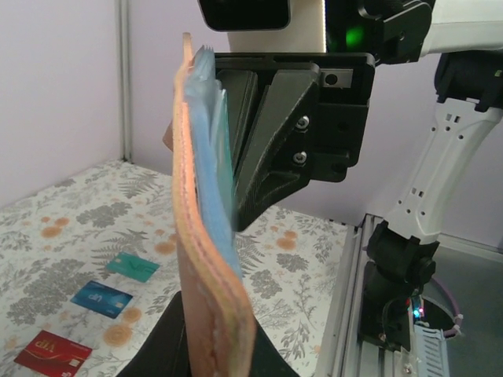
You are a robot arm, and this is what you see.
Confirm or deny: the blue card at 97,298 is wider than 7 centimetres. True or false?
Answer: false
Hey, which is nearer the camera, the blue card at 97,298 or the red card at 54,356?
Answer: It's the red card.
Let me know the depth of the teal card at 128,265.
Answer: Looks like 620 millimetres.
